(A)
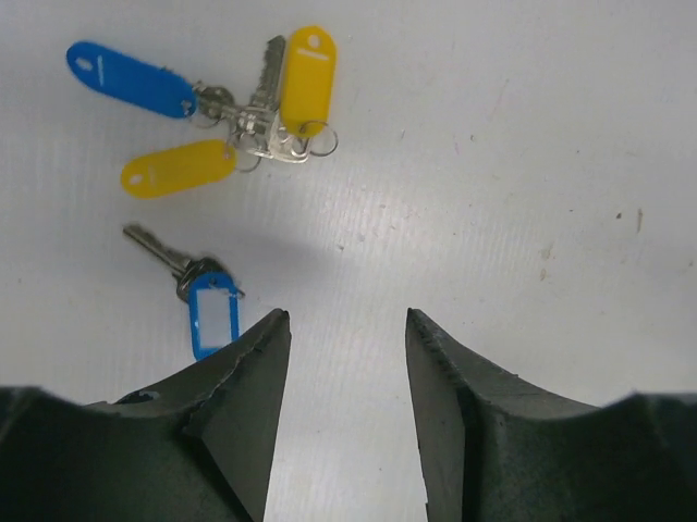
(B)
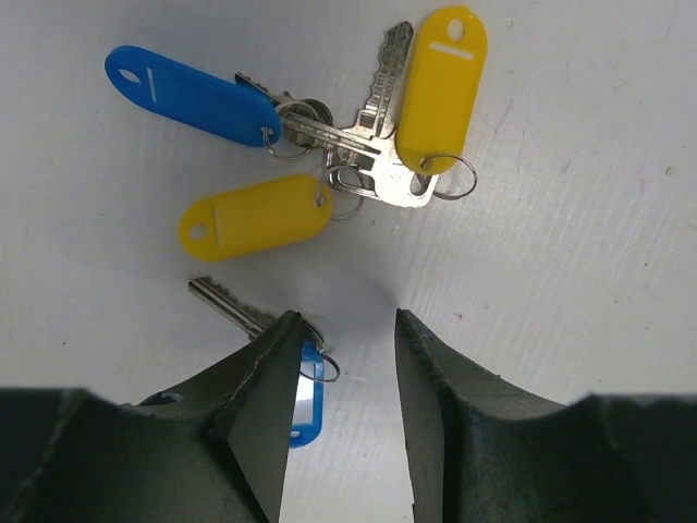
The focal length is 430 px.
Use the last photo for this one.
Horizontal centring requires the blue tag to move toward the right.
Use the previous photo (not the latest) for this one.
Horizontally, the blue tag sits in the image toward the left.
